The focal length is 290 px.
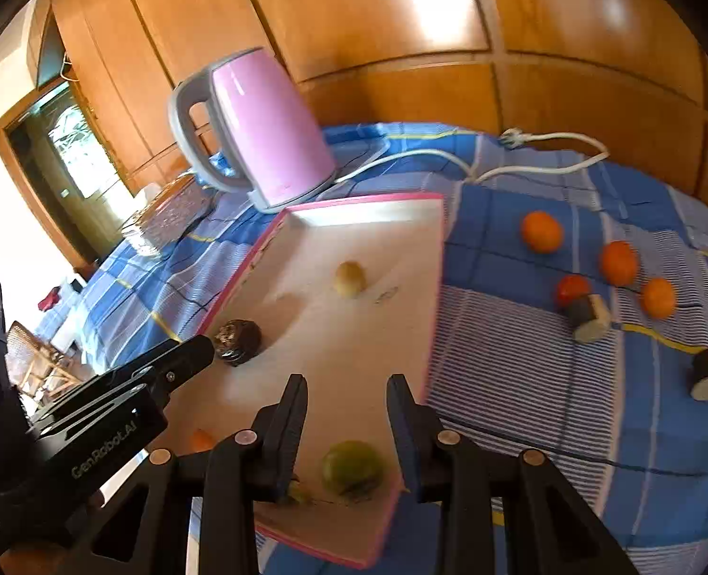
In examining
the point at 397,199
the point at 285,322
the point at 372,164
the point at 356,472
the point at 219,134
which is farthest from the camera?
the point at 372,164

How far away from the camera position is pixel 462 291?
22.2 cm

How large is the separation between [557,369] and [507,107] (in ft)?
1.300

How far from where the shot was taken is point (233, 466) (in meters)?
0.061

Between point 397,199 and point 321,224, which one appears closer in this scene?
point 397,199

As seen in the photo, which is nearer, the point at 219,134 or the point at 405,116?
the point at 219,134

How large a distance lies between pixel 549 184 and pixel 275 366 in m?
0.365

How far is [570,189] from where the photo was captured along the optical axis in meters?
0.269

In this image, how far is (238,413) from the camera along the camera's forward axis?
7.54 inches

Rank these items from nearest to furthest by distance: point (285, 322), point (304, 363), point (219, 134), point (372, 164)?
point (304, 363), point (285, 322), point (219, 134), point (372, 164)

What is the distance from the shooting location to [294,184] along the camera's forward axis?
378 mm

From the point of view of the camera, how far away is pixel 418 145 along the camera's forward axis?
0.437 metres

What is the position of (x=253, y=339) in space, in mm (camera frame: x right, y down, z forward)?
(-80, 41, 220)

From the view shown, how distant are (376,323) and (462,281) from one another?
80 mm

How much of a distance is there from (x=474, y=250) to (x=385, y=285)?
0.091 meters

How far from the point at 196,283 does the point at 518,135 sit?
511mm

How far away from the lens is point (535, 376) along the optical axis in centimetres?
15.8

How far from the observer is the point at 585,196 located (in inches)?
10.02

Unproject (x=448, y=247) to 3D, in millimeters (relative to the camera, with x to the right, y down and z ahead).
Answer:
(87, -37, 260)

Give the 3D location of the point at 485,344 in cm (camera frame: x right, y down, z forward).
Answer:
(9.2, 3.8, 18.5)

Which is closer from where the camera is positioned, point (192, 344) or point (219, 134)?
point (192, 344)

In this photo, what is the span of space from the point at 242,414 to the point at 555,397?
0.714 ft

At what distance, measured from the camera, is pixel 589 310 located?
14.7 cm
